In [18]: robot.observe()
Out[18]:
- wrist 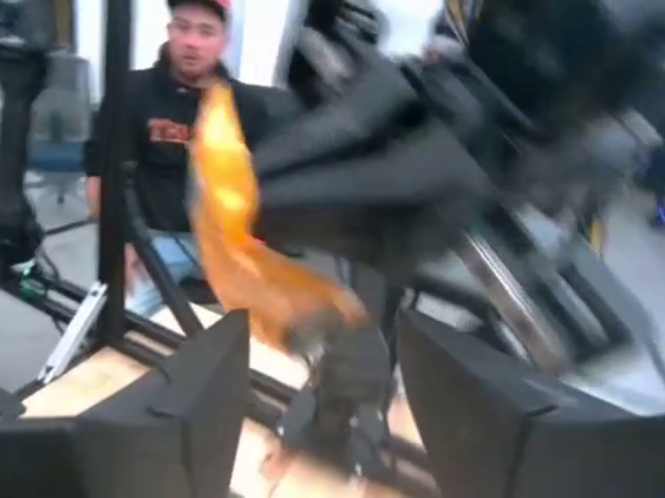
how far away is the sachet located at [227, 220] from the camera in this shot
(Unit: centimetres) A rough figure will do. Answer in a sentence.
The camera is 11 cm from the sachet located at [227, 220].
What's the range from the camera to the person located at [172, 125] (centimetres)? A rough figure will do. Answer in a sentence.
I'd say 88 cm.
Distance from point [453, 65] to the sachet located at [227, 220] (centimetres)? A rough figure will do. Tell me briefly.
~12 cm
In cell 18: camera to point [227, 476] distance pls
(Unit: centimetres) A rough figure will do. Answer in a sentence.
It's roughly 8 cm from the lens.
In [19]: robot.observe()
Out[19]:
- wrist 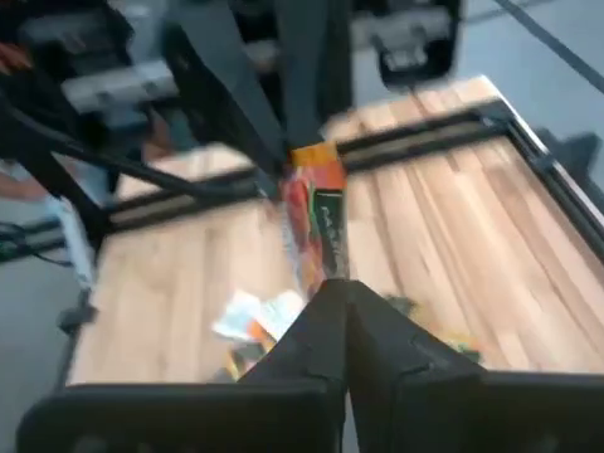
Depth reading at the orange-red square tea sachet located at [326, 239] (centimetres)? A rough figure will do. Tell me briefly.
Looks like 12 cm.
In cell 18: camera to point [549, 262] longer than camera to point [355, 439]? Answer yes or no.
no
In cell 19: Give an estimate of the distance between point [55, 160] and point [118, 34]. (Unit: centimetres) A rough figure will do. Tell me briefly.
~54 cm
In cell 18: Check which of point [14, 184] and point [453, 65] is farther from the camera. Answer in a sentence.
Point [14, 184] is further.
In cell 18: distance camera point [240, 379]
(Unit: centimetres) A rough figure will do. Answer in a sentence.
Its depth is about 9 cm.
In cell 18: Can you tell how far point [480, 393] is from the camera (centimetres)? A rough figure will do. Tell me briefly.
Around 7 cm.
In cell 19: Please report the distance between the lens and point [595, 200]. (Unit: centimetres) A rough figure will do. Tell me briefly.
56 cm from the camera.
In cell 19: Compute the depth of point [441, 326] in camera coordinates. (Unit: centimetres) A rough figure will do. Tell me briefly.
Roughly 49 cm.
